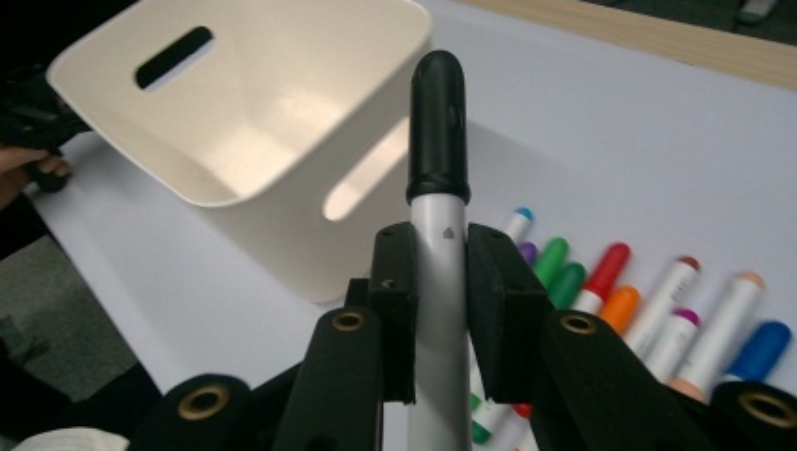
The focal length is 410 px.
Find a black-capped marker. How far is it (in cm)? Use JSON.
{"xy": [437, 177], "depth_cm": 9.9}
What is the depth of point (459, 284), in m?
0.093
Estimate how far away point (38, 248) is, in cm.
141.1
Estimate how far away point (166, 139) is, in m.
0.384
